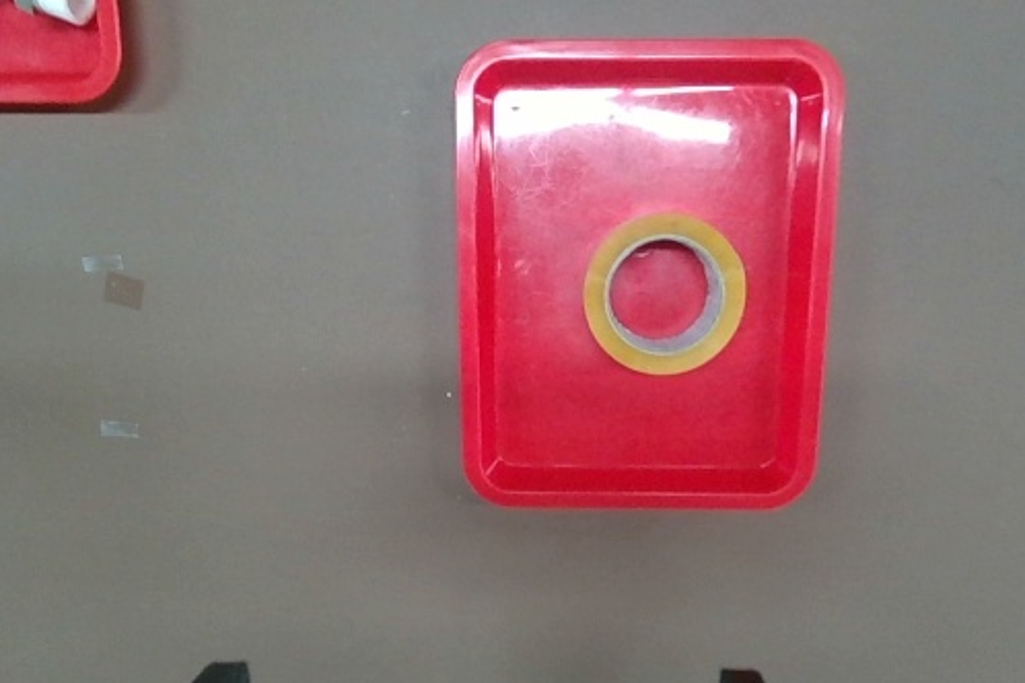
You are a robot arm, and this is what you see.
Which one is the better candidate to cover up the other by being placed over it, the tape or the plain red tray located at (583, 136)?
(A) the tape
(B) the plain red tray
B

Suppose the right arm holds the tape and the left arm holds the plain red tray located at (583, 136), each across its width. Which arm has its fingers closer together, right arm or left arm?
(A) right arm
(B) left arm
A

